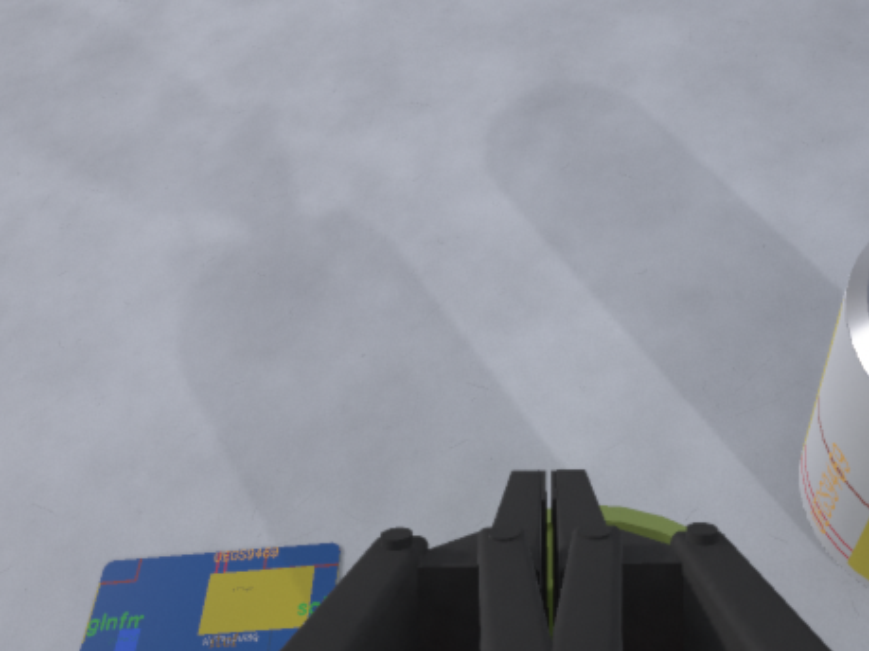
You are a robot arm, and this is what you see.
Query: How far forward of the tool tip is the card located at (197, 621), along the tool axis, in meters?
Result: To be level with the card located at (197, 621), the gripper must still advance 0.117 meters.
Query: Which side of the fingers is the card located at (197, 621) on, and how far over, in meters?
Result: To line the gripper up with the card located at (197, 621), it needs to move 0.116 meters left.
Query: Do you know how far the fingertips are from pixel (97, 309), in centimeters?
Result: Straight-line range from the fingertips to pixel (97, 309): 29.2 centimeters.
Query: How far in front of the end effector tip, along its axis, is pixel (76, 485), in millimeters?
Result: In the pointing direction, the distance still to close between the jaws and pixel (76, 485) is 157 millimeters.
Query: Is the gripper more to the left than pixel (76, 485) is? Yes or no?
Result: No.
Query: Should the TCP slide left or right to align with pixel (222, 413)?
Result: Measured against the claw, pixel (222, 413) lies left.
